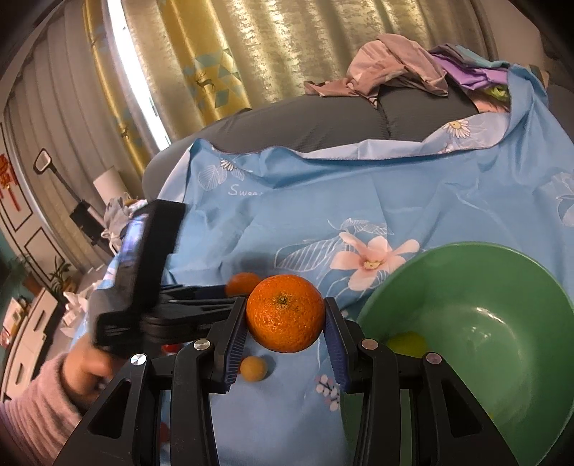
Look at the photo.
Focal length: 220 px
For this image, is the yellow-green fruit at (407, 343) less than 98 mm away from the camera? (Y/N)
N
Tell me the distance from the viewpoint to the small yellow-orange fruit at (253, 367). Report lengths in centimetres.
Its depth is about 18.6 cm.
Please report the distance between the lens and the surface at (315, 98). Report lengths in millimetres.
Maybe 471 mm.
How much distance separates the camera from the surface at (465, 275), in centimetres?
The surface at (465, 275) sits about 14.9 cm away.
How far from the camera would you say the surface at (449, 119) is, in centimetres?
Estimated at 34.2 cm.
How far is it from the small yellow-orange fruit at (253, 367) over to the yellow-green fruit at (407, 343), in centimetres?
Roughly 13.9 cm in a straight line.
